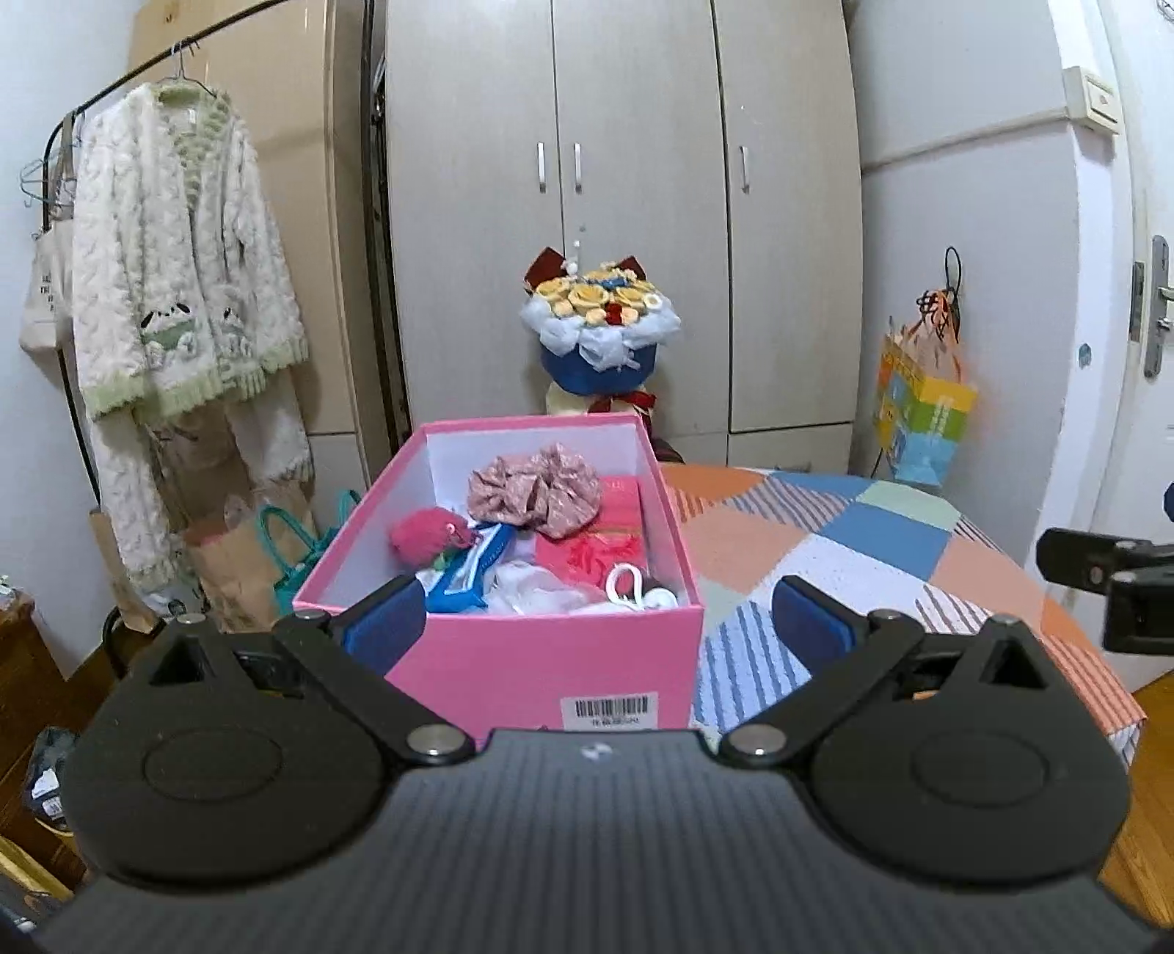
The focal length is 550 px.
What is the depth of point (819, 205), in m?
1.077
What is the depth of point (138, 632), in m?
1.049
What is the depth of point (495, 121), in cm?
94.9
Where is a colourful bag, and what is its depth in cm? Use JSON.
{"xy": [921, 412], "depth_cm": 80.9}
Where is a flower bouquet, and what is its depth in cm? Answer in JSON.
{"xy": [599, 323], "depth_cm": 85.2}
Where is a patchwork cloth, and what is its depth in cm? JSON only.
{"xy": [844, 544], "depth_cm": 47.8}
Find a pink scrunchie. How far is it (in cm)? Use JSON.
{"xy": [536, 485], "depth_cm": 44.0}
